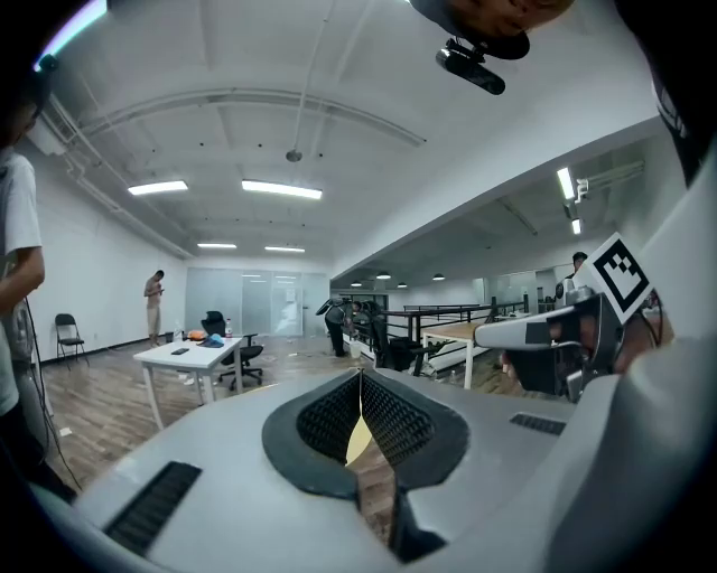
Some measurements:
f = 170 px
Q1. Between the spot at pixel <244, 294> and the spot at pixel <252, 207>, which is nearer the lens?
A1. the spot at pixel <252, 207>

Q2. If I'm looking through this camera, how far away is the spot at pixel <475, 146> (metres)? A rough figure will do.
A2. approximately 1.3 m

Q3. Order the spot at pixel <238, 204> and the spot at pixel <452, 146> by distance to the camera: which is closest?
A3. the spot at pixel <452, 146>

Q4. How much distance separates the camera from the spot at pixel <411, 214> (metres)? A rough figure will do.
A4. approximately 2.3 m

